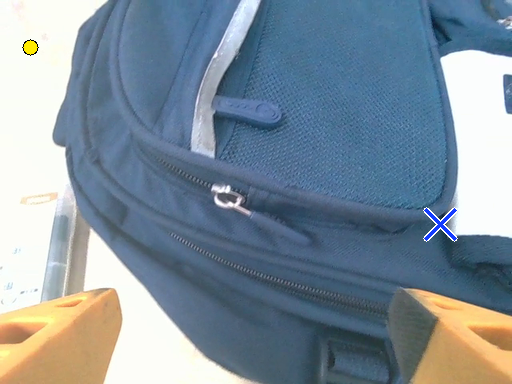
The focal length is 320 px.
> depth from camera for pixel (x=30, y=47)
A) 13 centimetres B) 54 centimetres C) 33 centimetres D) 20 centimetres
C
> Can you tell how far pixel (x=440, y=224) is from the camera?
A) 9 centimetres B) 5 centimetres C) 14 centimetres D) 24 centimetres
C
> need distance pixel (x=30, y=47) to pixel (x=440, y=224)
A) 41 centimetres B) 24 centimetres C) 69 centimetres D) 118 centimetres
A
